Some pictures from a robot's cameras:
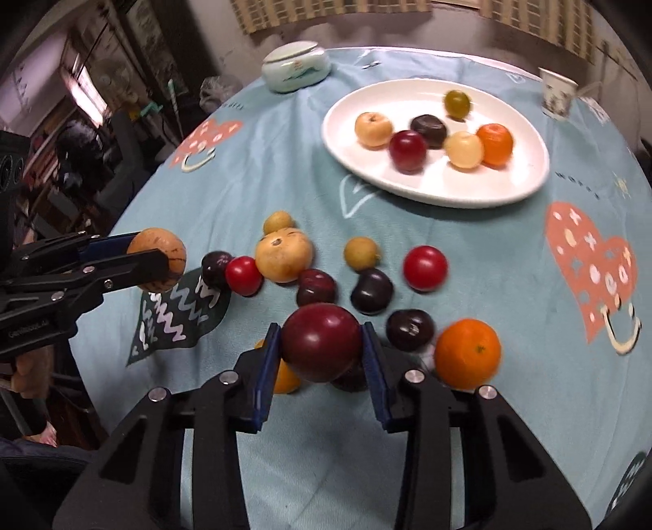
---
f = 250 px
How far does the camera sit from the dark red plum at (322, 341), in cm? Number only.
10.4

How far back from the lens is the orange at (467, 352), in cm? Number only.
11.5

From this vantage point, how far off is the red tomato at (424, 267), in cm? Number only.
15.3

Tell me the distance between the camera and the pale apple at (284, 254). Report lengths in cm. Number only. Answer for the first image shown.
17.9

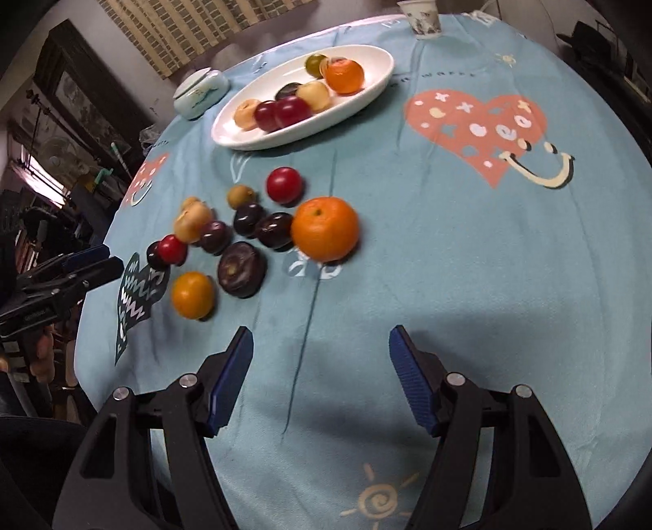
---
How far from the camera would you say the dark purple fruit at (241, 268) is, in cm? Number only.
17.6

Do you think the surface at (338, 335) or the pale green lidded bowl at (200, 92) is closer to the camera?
surface at (338, 335)

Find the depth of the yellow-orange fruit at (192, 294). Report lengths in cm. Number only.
17.2

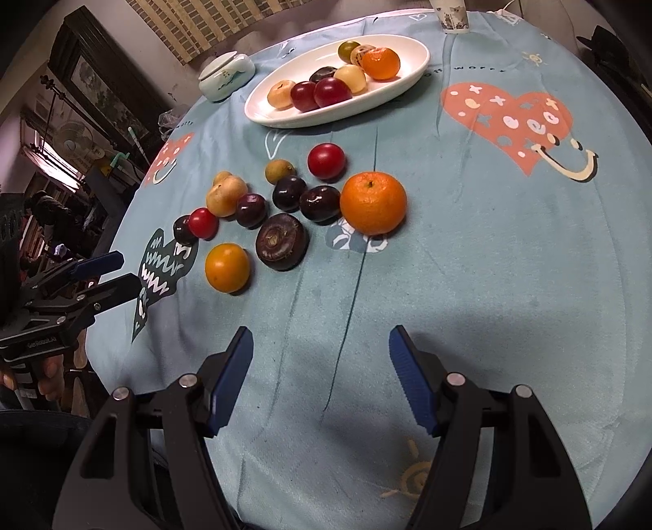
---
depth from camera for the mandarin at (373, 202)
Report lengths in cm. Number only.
14.4

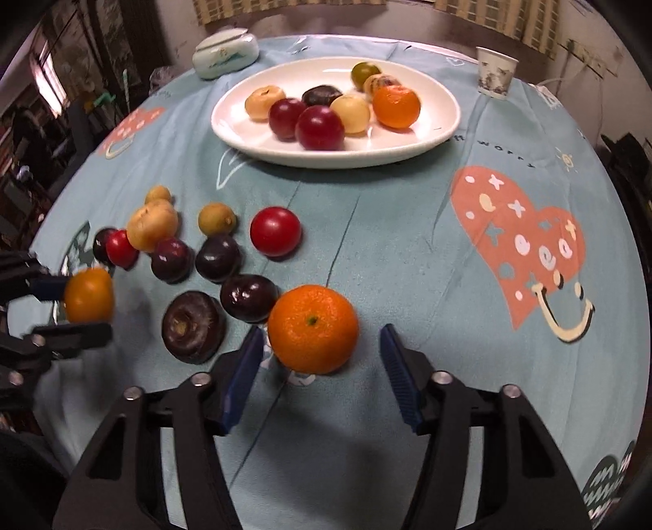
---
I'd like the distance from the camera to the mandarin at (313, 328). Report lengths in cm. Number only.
10.5

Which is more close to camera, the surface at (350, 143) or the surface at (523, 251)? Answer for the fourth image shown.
surface at (523, 251)

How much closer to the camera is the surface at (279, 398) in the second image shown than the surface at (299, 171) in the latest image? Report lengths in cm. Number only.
4.1

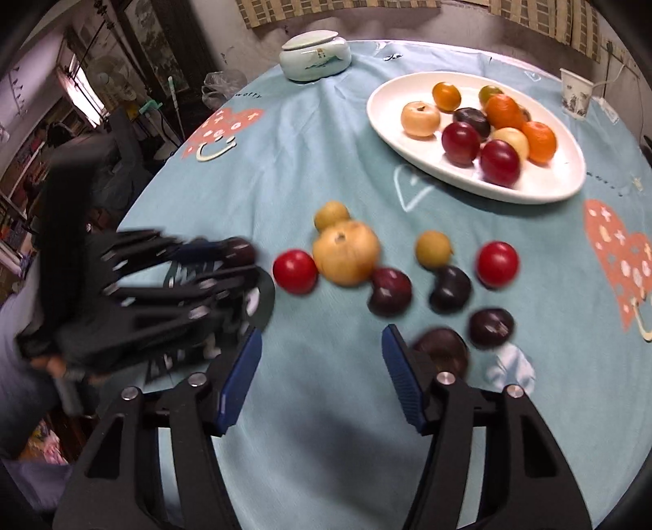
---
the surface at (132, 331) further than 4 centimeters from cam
Yes.

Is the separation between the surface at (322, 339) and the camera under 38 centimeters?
Yes.

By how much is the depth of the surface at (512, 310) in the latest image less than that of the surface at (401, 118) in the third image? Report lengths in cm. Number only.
6.5

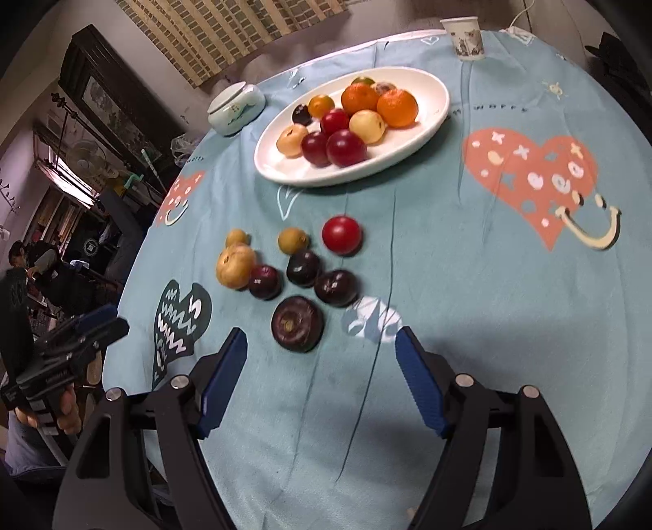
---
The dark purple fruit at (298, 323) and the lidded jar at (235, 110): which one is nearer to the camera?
dark purple fruit

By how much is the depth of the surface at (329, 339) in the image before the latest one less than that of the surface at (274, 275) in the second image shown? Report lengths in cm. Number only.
2.5

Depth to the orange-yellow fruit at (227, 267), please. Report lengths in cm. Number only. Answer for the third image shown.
17.4

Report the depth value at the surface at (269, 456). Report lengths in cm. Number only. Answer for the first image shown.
13.5

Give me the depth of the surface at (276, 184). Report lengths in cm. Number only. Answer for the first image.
25.7

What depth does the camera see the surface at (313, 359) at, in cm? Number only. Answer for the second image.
14.7

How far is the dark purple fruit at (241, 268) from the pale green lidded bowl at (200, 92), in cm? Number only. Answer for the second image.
46.2

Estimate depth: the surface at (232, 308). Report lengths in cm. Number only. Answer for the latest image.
23.6

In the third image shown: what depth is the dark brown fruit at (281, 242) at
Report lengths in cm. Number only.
17.7

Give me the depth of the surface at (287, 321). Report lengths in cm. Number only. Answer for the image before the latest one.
17.1

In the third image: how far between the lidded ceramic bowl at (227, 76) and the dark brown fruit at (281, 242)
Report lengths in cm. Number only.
46.0

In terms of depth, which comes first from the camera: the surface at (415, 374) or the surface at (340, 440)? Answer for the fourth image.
surface at (415, 374)

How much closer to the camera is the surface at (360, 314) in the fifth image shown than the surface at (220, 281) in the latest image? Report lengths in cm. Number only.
6.9

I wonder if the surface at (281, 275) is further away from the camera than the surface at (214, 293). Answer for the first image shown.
No.

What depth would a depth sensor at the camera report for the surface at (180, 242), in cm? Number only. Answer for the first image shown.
13.8

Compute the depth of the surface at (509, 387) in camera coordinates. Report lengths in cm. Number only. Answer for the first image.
12.0

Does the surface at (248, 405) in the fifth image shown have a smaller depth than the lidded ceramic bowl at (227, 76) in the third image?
Yes.

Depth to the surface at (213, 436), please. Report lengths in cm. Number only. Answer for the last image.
17.5

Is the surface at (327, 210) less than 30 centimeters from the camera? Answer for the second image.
Yes.

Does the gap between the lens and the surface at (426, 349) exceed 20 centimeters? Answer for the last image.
No.

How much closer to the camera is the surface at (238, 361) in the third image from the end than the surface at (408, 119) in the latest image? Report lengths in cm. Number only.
13.4

